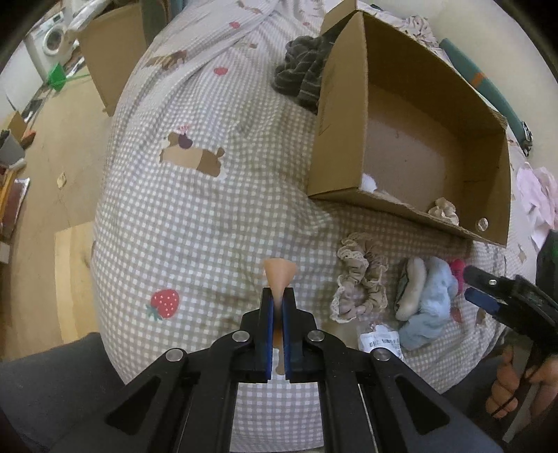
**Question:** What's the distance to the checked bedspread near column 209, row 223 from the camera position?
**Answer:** Roughly 17 centimeters

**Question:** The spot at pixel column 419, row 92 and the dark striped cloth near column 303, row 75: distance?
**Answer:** Roughly 16 centimeters

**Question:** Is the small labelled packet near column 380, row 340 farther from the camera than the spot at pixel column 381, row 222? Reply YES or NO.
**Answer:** NO

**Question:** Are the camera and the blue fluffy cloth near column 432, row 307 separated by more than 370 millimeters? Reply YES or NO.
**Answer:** NO

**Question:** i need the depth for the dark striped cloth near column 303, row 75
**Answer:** Roughly 21 centimeters

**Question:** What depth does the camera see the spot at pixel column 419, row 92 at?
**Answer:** Roughly 19 centimeters

